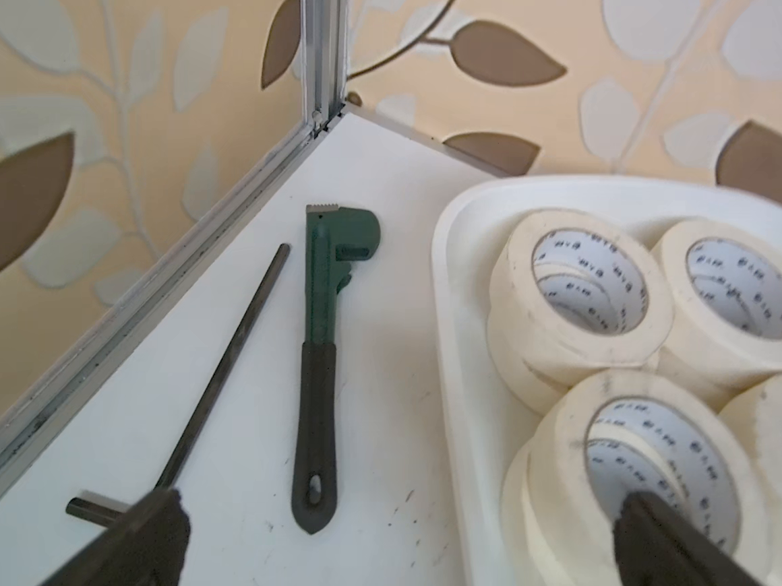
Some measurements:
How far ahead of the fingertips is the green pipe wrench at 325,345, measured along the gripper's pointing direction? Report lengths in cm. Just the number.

18.6

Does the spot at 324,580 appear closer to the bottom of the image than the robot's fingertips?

yes

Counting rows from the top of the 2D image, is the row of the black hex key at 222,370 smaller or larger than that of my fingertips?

smaller

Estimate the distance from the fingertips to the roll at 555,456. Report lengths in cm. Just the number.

15.4

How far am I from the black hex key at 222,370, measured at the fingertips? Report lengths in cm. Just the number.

23.4

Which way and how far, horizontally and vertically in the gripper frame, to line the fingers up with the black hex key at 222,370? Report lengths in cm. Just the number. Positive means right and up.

-11.8, -10.9

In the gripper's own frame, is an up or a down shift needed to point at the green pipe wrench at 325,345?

down

